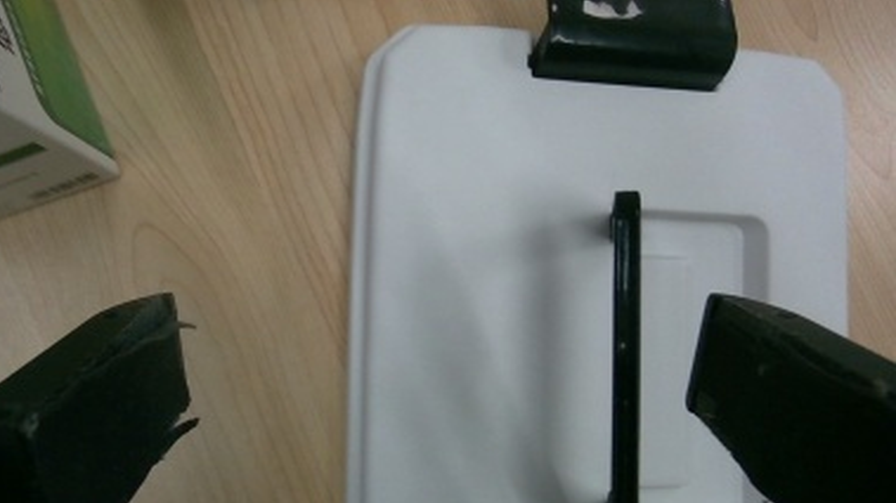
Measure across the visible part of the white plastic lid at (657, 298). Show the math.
True size ≈ 17.9 cm
Edge pixels: (352, 294), (848, 301)
Size in the image = √((848 - 352)² + (301 - 294)²) = 496 px
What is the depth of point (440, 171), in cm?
16.8
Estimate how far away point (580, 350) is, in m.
0.171
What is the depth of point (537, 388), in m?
0.169
